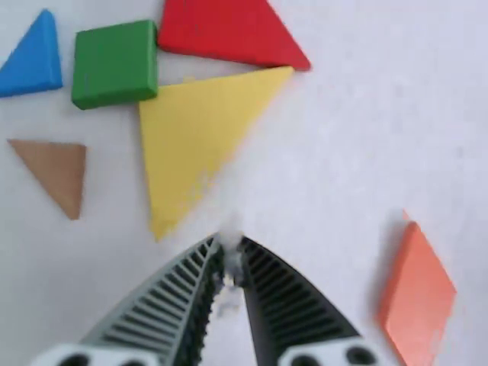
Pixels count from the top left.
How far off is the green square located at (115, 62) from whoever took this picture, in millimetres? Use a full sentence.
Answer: From the viewpoint of this photo, the green square located at (115, 62) is 141 mm away.
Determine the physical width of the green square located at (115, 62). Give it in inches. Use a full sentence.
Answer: Side to side, the width of the green square located at (115, 62) is about 1.4 in.
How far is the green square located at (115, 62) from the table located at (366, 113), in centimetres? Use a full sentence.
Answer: A string stretched from the green square located at (115, 62) to the table located at (366, 113) would measure 10.7 cm.
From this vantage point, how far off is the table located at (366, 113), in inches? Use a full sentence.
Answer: The table located at (366, 113) is at a depth of 5.8 in.
